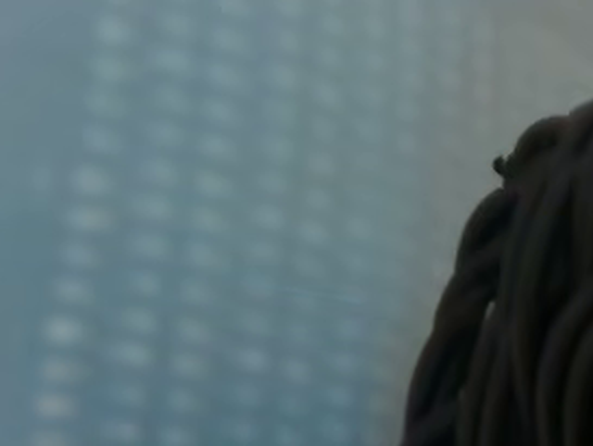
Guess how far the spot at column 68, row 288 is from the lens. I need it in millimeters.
209 mm
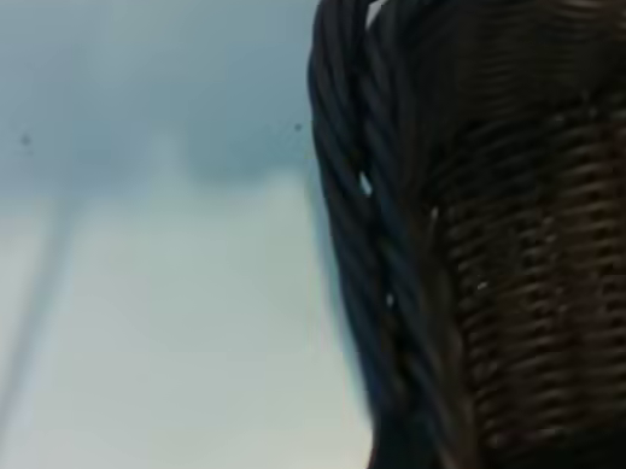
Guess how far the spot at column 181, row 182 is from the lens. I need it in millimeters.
210 mm
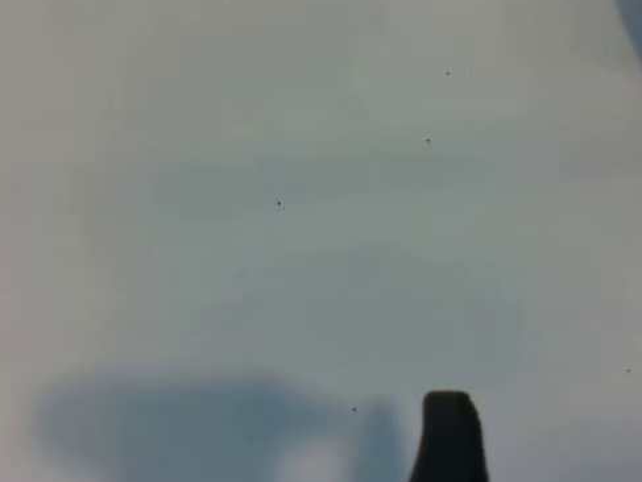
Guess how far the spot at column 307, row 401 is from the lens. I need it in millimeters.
292 mm
